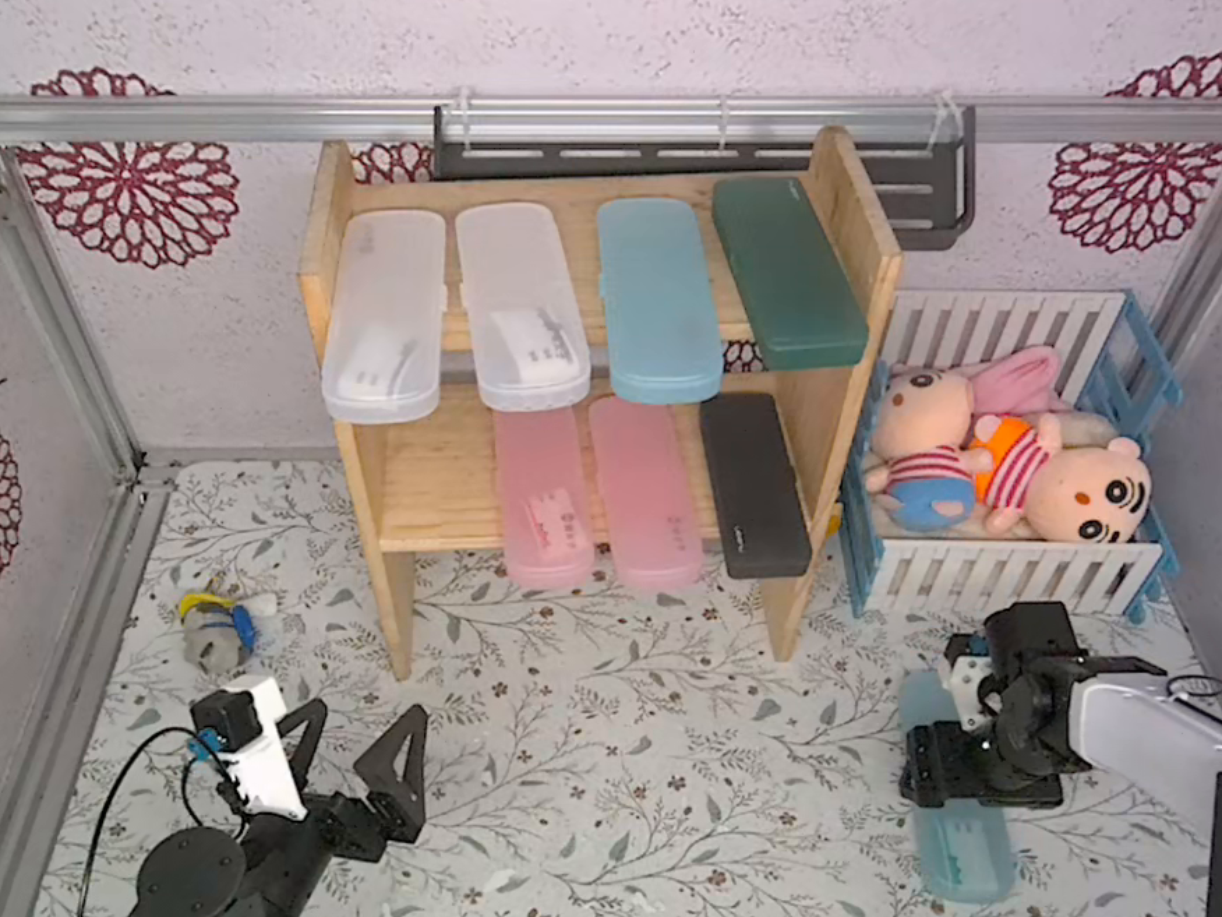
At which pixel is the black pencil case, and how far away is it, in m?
(759, 501), 0.896 m
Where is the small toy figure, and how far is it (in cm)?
(218, 635), 101.8 cm
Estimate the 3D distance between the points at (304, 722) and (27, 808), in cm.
40.4
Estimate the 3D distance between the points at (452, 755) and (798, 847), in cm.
33.0
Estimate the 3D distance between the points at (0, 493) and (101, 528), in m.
0.217
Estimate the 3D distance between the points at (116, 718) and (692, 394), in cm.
67.9
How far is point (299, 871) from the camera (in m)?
0.648
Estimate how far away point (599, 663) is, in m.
1.058
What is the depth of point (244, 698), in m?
0.631
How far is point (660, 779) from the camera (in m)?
0.972
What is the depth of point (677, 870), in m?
0.917
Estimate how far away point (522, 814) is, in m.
0.949
